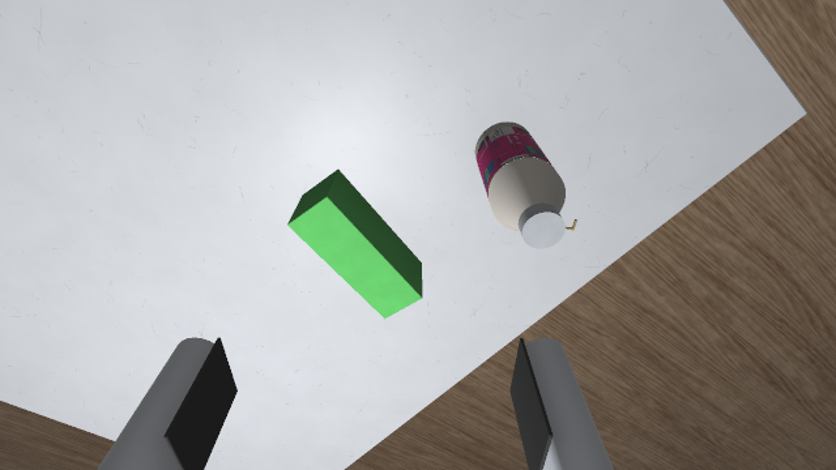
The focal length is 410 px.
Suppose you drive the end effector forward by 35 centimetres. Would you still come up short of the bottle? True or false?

False.

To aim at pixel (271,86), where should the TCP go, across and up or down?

12.2 centimetres to the left and 0.4 centimetres up, then it's aligned.

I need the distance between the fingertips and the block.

The fingertips are 29.9 centimetres from the block.

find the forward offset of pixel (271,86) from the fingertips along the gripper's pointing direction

Estimated 32.9 centimetres.

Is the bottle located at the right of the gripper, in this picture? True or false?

True.

